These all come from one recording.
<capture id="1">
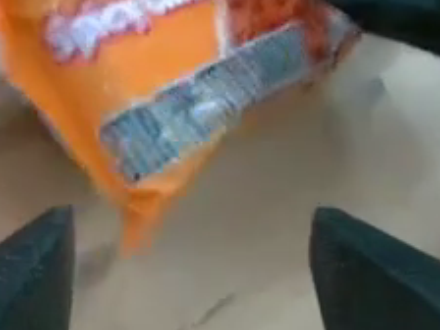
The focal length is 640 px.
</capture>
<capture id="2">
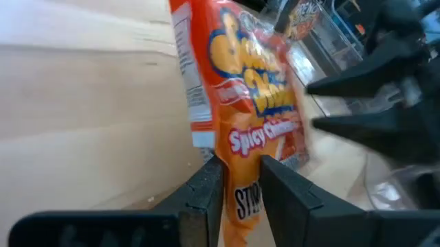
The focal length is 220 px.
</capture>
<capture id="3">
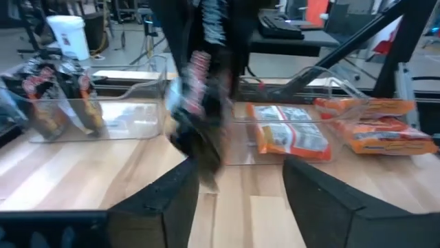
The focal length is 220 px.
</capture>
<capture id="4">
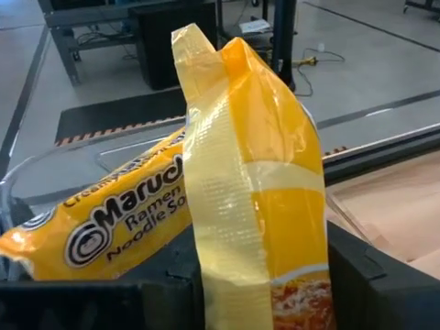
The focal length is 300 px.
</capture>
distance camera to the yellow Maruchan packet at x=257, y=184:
6.8 centimeters
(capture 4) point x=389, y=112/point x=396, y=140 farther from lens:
point x=389, y=112
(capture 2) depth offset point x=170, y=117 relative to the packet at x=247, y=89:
3.8 centimeters
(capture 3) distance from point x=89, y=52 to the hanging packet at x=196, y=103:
418.2 centimeters
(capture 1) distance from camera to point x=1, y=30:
13.2 centimeters
